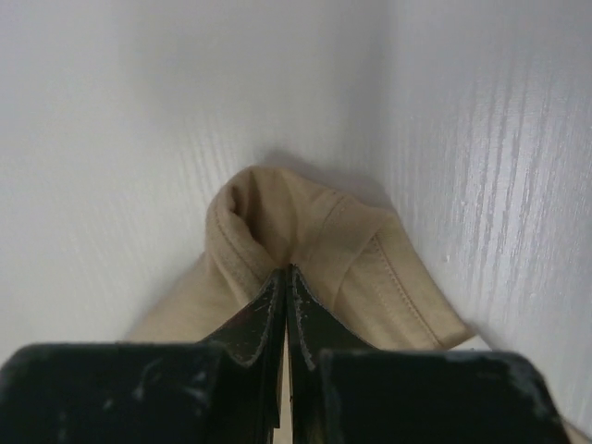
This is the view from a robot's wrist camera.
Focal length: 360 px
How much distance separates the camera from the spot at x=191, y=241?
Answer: around 16.9 centimetres
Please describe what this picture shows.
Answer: A crumpled tan piece of fabric with stitched seams lies on a pale, smooth surface, with the dark jaws of a gripper positioned over it.
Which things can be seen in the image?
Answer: A tan stitched cloth and black gripper jaws.
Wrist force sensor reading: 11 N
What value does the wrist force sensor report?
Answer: 11 N
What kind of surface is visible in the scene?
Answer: A smooth, pale grey surface.
